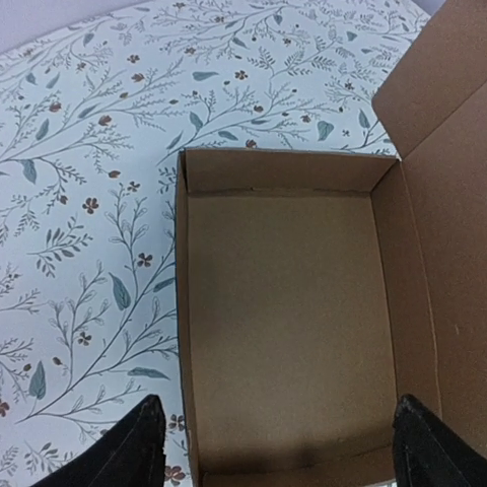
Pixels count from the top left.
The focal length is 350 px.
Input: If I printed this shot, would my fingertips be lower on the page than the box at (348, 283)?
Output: Yep.
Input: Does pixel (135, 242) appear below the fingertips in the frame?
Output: Nope.
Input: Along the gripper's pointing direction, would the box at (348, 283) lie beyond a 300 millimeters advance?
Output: Nope.
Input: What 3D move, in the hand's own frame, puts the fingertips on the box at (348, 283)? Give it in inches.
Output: 2.4 to the right, 3.1 down, 7.8 forward
